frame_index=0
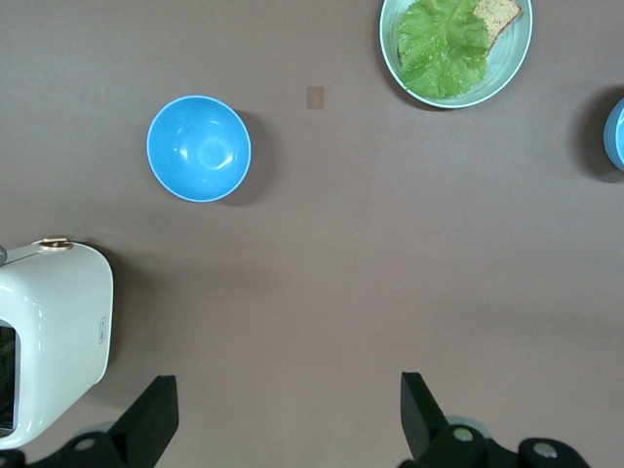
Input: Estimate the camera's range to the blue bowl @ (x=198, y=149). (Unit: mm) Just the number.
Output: 525
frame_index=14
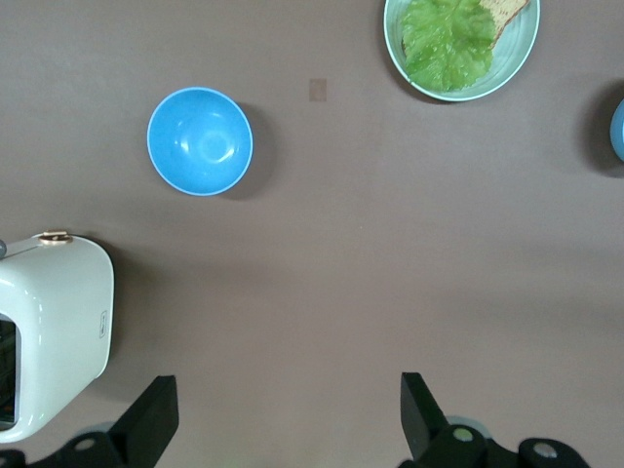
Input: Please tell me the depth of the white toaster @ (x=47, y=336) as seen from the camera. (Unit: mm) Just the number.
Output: 435
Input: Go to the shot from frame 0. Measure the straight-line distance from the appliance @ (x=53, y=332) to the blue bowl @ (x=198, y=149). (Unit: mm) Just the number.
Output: 289
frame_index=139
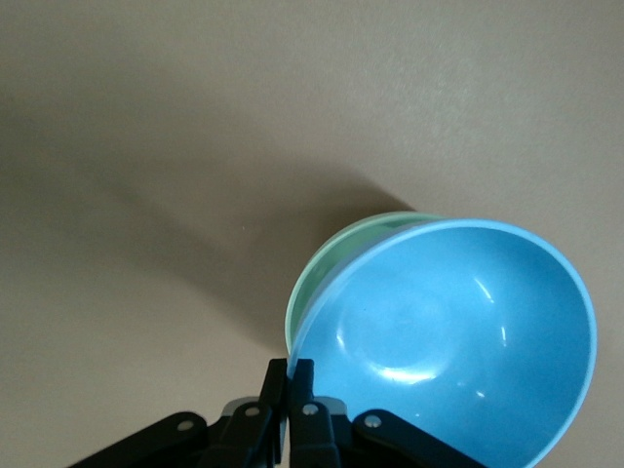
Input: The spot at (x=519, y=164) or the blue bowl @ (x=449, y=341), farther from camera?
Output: spot at (x=519, y=164)
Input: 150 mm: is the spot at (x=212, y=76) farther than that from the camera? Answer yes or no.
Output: Yes
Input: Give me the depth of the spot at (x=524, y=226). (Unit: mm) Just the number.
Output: 252
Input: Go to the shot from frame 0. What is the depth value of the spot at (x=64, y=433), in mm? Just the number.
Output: 624
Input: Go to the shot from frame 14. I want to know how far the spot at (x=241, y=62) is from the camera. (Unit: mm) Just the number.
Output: 508
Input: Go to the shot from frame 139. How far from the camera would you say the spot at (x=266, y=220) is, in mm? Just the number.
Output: 244
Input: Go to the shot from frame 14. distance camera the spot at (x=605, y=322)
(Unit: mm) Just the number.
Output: 583
